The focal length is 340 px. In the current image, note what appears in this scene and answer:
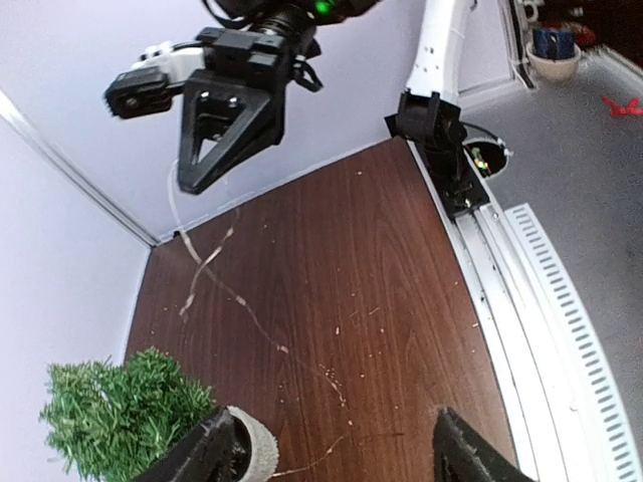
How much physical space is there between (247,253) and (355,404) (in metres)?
0.36

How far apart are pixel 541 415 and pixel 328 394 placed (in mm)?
258

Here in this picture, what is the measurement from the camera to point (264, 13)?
234 mm

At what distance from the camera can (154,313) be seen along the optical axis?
2.193ft

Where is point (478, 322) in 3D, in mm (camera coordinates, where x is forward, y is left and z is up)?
(376, -179, -86)

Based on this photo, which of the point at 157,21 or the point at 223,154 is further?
the point at 157,21

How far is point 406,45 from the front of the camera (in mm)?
546

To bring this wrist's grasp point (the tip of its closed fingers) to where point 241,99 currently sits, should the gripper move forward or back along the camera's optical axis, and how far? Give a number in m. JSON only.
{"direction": "forward", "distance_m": 0.104}

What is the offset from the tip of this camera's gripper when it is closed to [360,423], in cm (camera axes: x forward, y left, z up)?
(27.4, -3.4, -15.2)

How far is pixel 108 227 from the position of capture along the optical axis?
2.460 ft

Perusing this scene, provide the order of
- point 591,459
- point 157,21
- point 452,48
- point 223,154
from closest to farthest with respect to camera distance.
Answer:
1. point 223,154
2. point 591,459
3. point 452,48
4. point 157,21

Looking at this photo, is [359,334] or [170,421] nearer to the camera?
[170,421]

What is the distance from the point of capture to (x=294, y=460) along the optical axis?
14.59 inches

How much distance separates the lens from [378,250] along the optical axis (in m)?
0.50

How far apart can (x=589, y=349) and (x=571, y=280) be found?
0.09 m

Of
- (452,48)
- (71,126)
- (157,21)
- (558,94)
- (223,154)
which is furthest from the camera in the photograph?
(71,126)

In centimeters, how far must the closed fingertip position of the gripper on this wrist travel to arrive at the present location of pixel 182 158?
17.7

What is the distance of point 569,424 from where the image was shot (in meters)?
0.26

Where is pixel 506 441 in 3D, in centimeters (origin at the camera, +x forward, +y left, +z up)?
(28.4, -18.5, -20.0)

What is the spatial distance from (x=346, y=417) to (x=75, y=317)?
61.0 cm

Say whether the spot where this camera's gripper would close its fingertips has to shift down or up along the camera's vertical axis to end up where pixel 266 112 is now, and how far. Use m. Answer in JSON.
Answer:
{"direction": "up", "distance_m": 0.142}

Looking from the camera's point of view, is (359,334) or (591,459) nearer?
(591,459)

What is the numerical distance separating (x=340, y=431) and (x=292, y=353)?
13.5cm

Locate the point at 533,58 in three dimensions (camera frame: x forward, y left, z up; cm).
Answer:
(50.8, -39.9, 37.7)

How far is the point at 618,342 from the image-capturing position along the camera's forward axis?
0.27 m

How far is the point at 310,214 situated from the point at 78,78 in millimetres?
575

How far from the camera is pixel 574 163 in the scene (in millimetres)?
420
